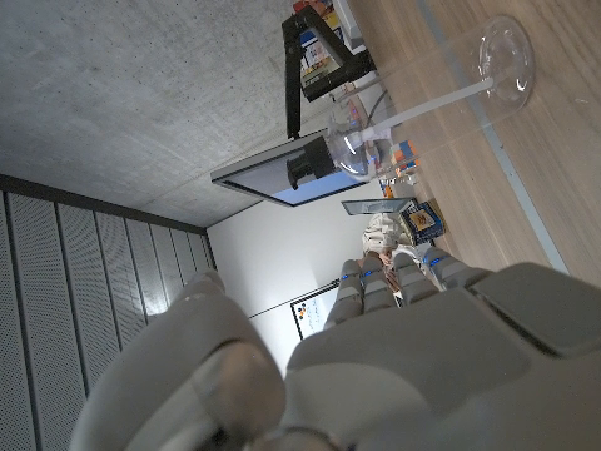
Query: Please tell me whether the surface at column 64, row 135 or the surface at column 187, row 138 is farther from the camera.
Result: surface at column 187, row 138
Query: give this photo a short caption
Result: robot hand near a clear bottle on a table
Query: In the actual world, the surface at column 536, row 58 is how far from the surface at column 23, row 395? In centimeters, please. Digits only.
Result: 164
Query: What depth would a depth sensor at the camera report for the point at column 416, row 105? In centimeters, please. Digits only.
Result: 20
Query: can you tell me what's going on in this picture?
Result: a grey robot hand reaches over a wooden table with a clear bottle with a black top on it, in a room with a concrete surface overhead and a monitor in the background.
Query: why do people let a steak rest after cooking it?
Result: so it keeps more of its juices
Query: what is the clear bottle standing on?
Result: it's on the wood-look table.
